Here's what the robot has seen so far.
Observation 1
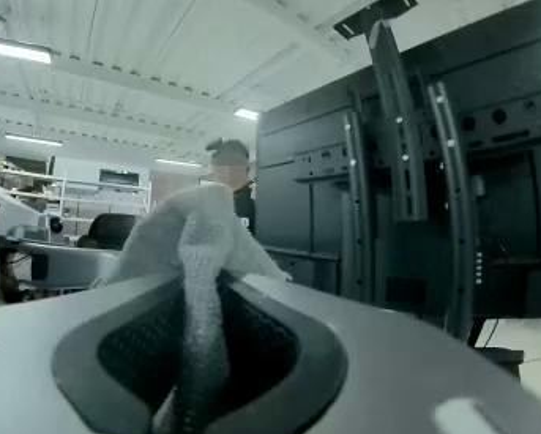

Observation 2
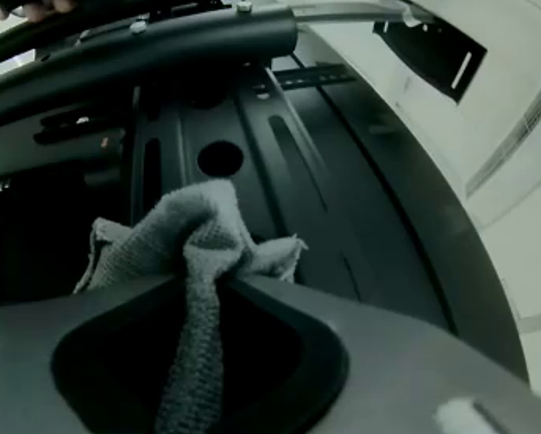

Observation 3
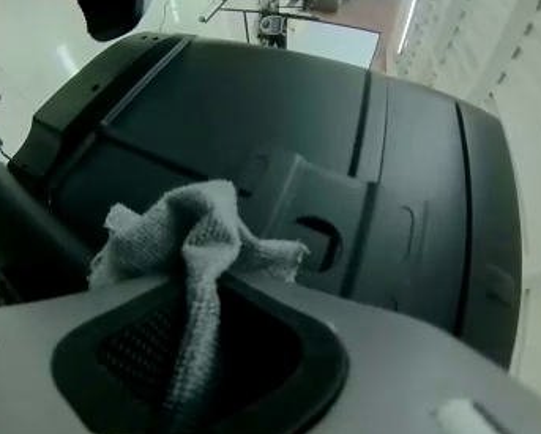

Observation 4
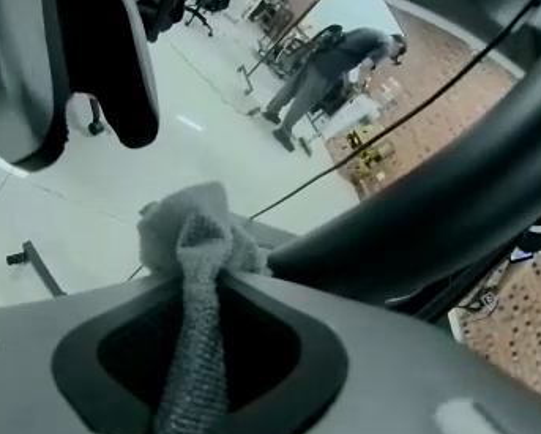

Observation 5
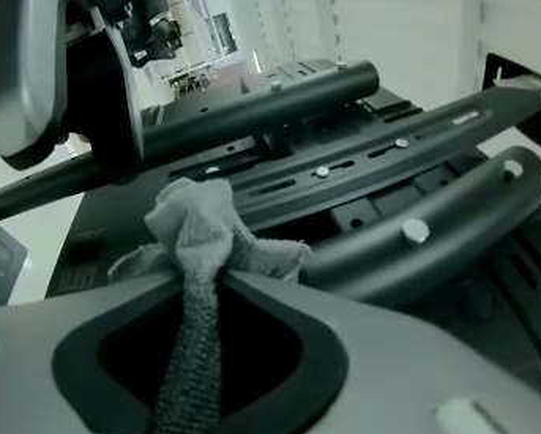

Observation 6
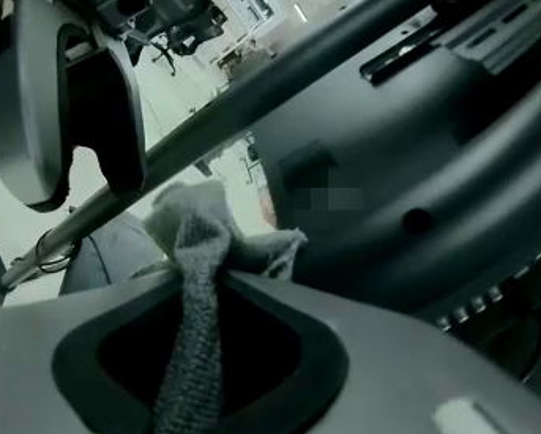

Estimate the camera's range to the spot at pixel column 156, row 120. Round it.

202 cm

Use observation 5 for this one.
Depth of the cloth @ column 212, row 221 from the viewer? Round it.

11 cm

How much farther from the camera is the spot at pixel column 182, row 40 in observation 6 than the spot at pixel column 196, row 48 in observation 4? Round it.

34 cm

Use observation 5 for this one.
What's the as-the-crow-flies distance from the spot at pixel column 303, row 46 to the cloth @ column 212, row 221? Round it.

401 cm

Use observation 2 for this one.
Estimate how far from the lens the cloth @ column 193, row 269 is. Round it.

10 cm

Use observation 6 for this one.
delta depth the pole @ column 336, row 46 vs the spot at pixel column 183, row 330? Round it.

11 cm

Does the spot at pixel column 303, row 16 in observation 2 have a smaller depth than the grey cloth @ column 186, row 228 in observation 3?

no

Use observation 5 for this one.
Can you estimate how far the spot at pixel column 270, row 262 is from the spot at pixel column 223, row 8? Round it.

590 cm

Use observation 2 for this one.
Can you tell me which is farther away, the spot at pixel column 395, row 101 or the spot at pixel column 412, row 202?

the spot at pixel column 395, row 101

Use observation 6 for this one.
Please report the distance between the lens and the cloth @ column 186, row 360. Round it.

9 cm

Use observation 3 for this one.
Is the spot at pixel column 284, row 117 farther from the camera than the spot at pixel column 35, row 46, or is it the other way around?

the spot at pixel column 35, row 46

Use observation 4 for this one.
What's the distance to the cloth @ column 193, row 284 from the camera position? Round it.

10 cm

